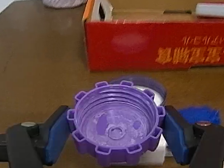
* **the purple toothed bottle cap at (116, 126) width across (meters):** 0.048
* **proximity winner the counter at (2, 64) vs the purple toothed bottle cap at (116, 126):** purple toothed bottle cap
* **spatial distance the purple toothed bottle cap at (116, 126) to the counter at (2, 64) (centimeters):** 27.6
